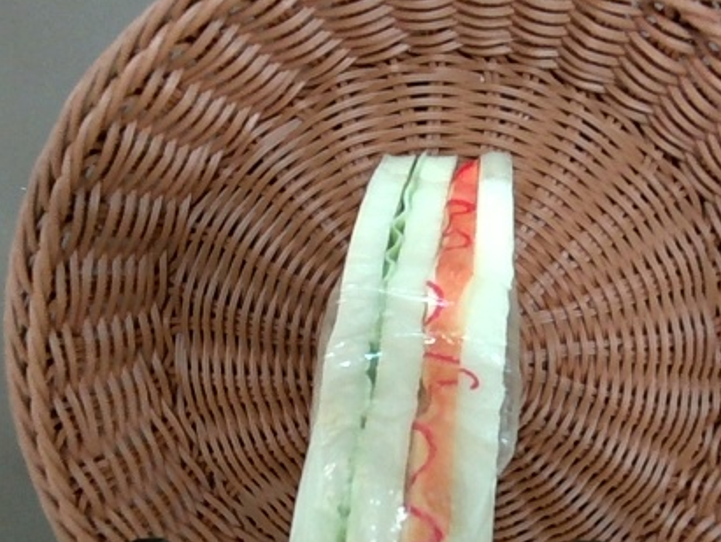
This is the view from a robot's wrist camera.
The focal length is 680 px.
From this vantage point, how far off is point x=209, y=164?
261mm
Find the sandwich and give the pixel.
x=407, y=413
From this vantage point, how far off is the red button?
Not visible
